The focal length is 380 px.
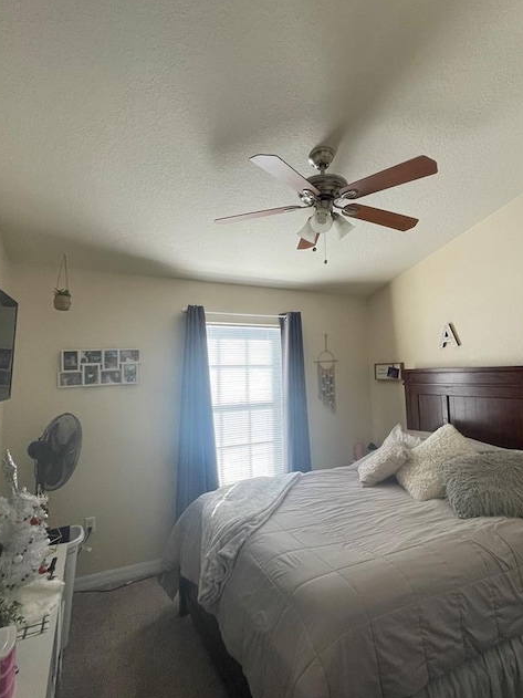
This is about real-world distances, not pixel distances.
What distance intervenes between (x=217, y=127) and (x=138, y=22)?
51 cm

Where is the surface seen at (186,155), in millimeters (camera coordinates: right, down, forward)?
(-373, -988, 1927)

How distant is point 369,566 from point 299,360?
7.74 feet

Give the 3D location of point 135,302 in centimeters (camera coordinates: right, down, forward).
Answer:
(-103, -39, 320)

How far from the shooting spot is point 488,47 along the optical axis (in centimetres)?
149

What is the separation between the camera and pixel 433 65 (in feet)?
5.10

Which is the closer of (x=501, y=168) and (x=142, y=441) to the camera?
(x=501, y=168)

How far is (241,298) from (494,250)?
218cm

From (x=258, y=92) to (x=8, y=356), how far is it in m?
1.65

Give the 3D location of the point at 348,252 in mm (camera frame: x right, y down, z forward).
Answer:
(760, -825, 3148)

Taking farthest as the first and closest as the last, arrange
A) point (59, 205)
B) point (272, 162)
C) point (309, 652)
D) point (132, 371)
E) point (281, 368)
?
point (281, 368) → point (132, 371) → point (59, 205) → point (272, 162) → point (309, 652)

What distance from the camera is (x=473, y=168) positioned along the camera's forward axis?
224 centimetres

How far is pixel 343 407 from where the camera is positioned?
158 inches

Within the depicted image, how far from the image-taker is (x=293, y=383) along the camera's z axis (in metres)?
3.69

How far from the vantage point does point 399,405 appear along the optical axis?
3.78m

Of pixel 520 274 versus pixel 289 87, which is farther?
pixel 520 274

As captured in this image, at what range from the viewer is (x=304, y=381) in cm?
373

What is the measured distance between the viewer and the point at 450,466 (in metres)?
2.29

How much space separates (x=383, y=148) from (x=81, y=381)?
8.62 feet

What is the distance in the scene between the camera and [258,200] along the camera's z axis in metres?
2.31

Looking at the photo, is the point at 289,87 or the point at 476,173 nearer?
the point at 289,87

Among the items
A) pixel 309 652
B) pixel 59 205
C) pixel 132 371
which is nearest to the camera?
pixel 309 652

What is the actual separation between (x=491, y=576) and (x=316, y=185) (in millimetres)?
1903
